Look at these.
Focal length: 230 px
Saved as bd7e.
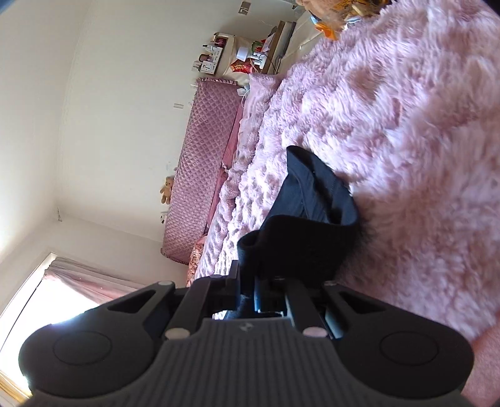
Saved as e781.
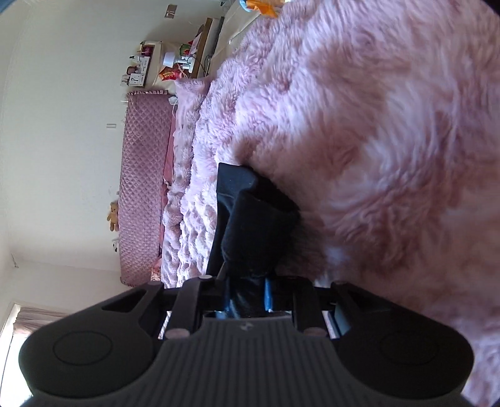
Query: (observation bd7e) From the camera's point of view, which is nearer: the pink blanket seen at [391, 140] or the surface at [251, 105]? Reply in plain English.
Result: The pink blanket seen at [391, 140] is closer.
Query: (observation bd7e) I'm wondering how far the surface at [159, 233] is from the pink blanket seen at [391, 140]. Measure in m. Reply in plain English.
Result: Approximately 2.990 m.
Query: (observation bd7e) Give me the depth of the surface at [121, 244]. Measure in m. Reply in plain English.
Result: Depth: 2.555 m.
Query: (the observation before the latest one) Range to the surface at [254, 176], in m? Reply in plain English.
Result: 0.764 m from the camera.
